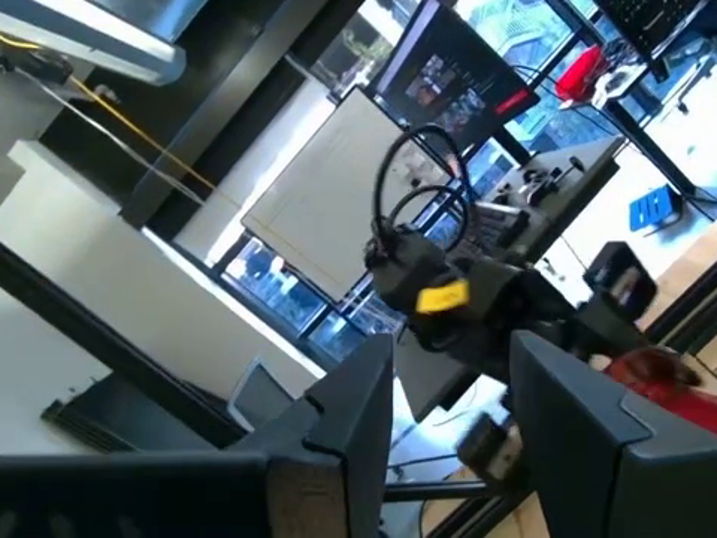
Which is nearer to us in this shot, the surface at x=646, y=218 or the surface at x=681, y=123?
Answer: The surface at x=646, y=218
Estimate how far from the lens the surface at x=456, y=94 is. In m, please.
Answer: Approximately 1.2 m
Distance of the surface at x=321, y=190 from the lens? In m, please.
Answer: Approximately 3.4 m
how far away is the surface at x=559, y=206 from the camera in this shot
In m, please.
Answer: Approximately 1.0 m
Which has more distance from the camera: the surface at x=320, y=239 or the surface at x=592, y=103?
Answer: The surface at x=320, y=239
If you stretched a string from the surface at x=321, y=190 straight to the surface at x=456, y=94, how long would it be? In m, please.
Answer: Approximately 2.2 m
